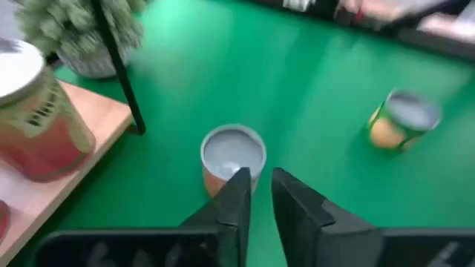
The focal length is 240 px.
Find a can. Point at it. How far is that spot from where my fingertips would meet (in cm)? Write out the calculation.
Where the fingertips would meet: pixel (261, 177), depth ≈ 11.0 cm
Can: pixel (406, 117), depth ≈ 29.8 cm
Ahead = object depth − fingertip depth = 29.8 − 11.0 = 18.8 cm
Right of the fingertips ≈ 19.8 cm
Down from the fingertips ≈ -4.2 cm
Total distance = √(ahead² + right² + down²) = √(18.8² + 19.8² + (-4.2)²) = 27.6 cm
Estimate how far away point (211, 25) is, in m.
0.476
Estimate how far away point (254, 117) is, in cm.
33.9
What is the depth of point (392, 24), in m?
0.501
